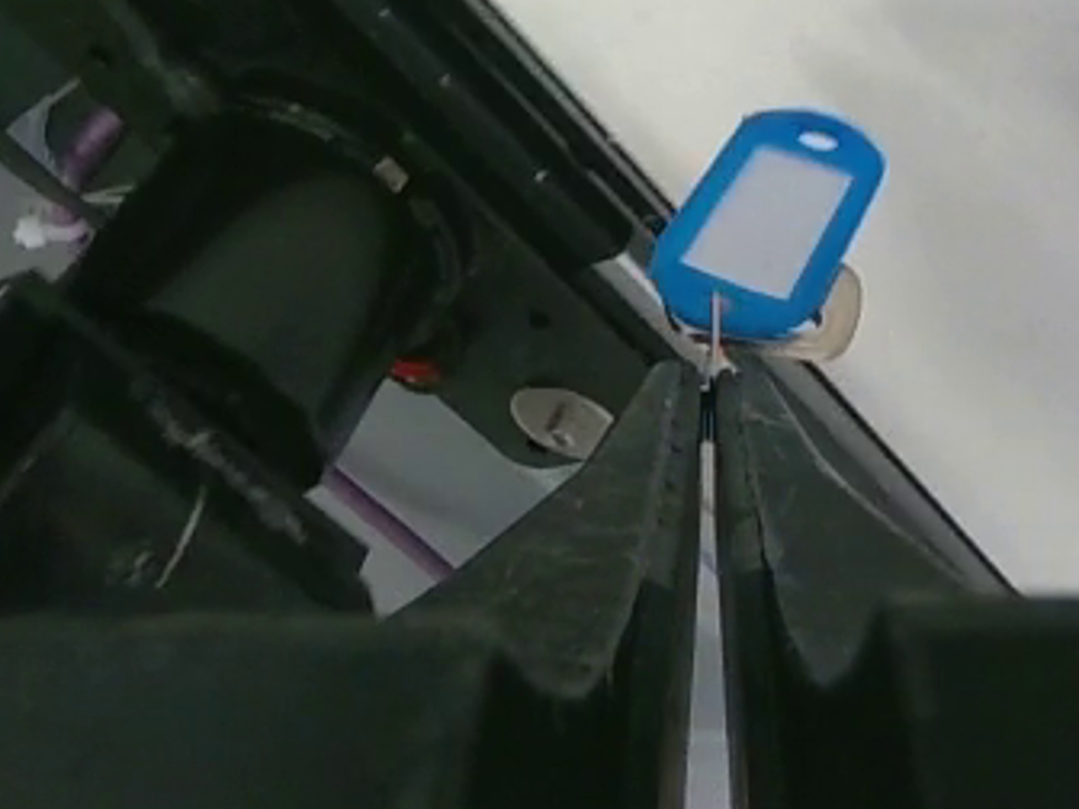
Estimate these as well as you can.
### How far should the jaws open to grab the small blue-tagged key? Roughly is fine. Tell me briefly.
Looks like 21 millimeters.

